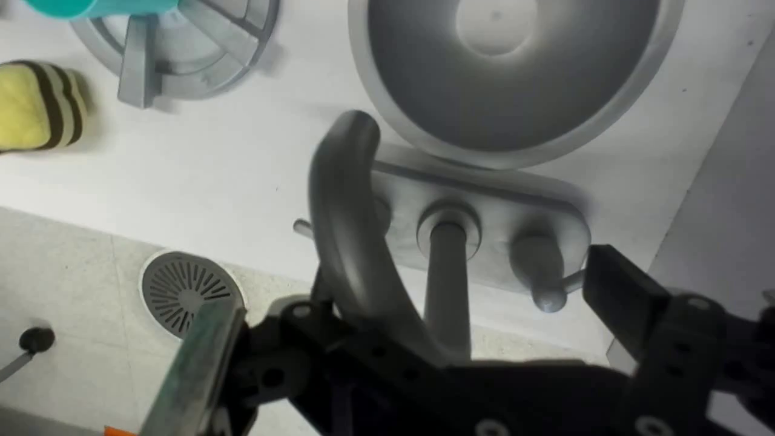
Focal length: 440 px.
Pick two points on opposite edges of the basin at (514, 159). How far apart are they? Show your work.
Real size ≈ 15.6 cm
Opposite edges: (362, 85), (648, 85)
Size in the image = 648 - 362 = 286 px
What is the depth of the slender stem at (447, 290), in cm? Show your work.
Real size ≈ 1.9 cm
Opposite edges: (426, 292), (467, 290)
Size in the image = √((467 - 426)² + (292 - 290)²) = 41 px
Distance from the camera = focal length × real size / size in the image = 440 × 1.9 / 41 = 20.4 cm
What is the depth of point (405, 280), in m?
0.326
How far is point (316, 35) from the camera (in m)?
0.268
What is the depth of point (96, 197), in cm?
34.3
